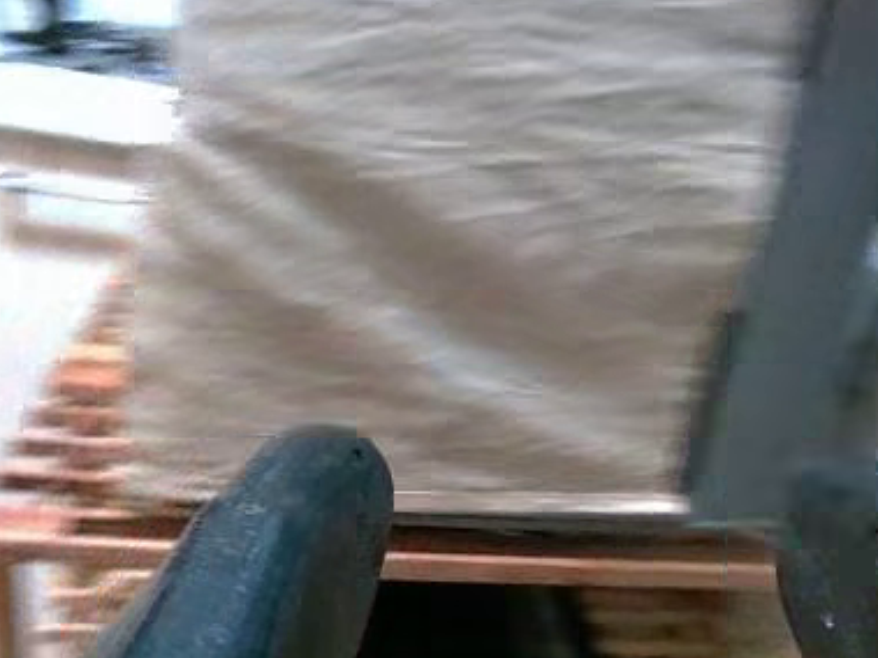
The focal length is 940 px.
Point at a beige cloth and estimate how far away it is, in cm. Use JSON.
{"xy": [471, 167], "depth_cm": 45.8}
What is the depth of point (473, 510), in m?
0.535
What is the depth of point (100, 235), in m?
0.926
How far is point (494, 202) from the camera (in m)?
0.467
